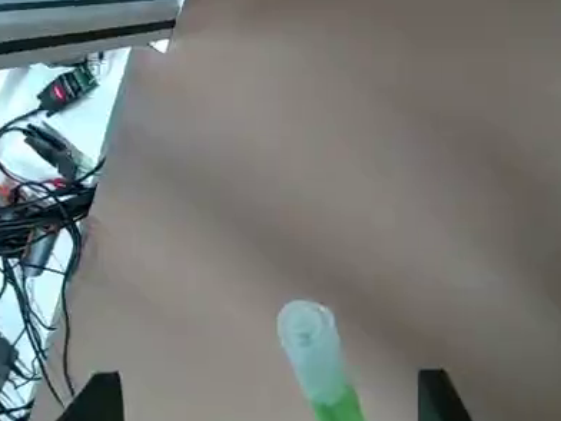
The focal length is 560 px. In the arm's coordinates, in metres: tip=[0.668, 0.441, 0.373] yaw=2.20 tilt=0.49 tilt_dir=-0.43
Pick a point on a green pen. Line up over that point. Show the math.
Green pen: pixel (308, 332)
Spot straight below the gripper: (481, 110)
Offset right in the picture: about -0.010 m
Offset up in the picture: about -0.016 m
Picture right, in the arm's axes = (cos(yaw), sin(yaw)) = (cos(2.20), sin(2.20)) = (-0.589, 0.808)
Picture up, in the arm's axes = (-sin(yaw), cos(yaw)) = (-0.808, -0.589)
Move = offset right * picture right + offset up * picture up = -0.010 * (-0.589, 0.808) + (-0.016) * (-0.808, -0.589) = (0.019, 0.001) m
Goal = tip + move = (0.668, 0.441) + (0.019, 0.001) = (0.687, 0.442) m
Distance to move = sqrt(0.019^2 + 0.001^2) = 0.019 m
Already lined up (within 0.02 m)? 0.019 < 0.02, so yes
